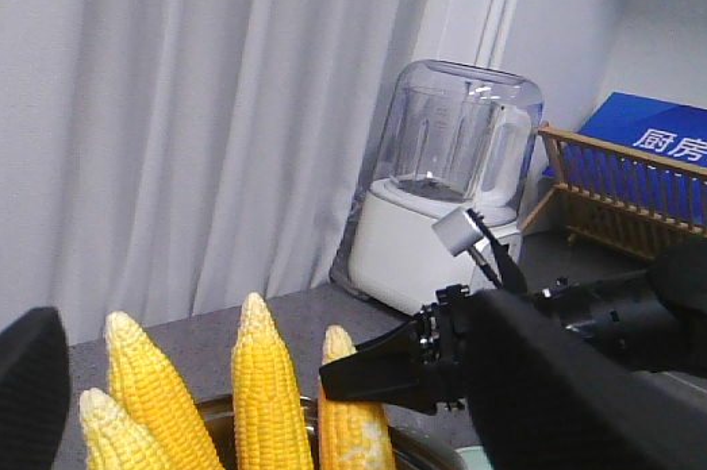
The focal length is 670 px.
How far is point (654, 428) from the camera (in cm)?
7.6
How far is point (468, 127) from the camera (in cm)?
94.8
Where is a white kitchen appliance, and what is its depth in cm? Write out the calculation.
Pixel: (457, 142)
Edge pixels: (375, 171), (518, 208)
Size in the image = √((518 − 375)² + (208 − 171)²) = 148 px
Real size ≈ 21.6 cm
Distance = focal length × real size / size in the image = 670 × 21.6 / 148 = 97.8 cm
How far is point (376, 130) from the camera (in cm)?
98.5
